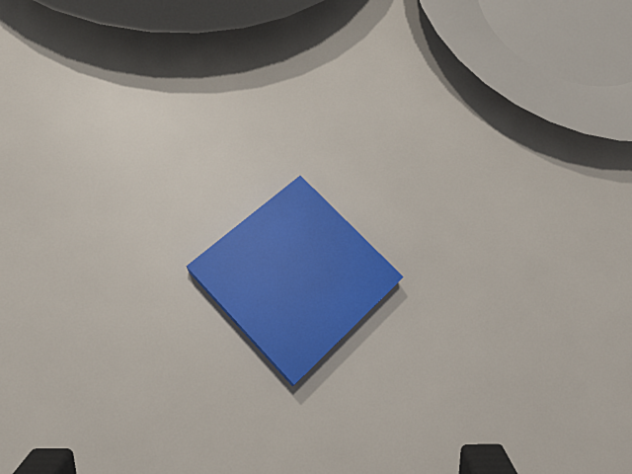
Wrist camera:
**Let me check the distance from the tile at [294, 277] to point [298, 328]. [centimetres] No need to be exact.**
2

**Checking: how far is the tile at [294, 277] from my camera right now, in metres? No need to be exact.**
0.22

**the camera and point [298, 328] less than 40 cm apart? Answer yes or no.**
yes

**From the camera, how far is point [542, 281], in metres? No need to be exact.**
0.24

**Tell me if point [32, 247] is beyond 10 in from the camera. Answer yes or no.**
no

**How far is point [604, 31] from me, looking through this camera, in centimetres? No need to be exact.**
30

